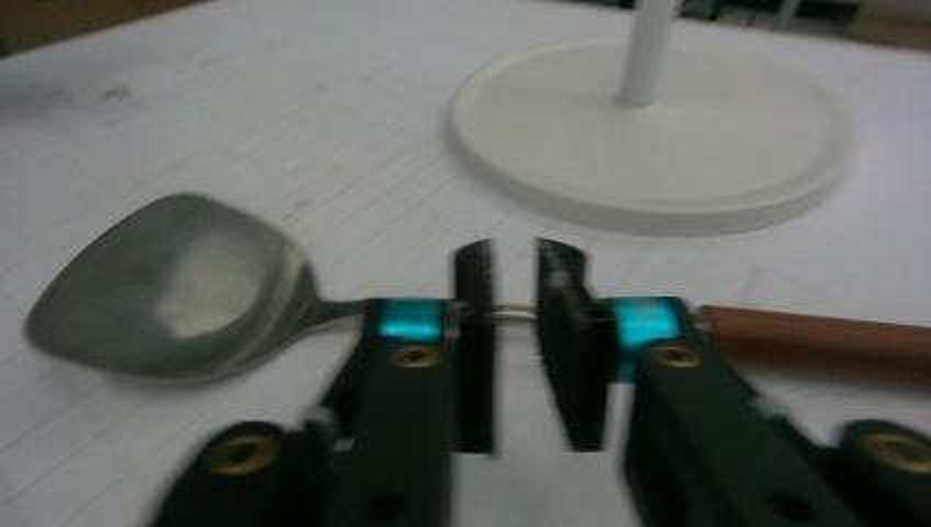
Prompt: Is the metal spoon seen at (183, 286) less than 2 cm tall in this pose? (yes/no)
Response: No

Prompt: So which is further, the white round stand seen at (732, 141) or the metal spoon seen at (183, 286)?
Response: The white round stand

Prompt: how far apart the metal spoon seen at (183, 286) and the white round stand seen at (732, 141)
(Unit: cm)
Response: 24.1 cm

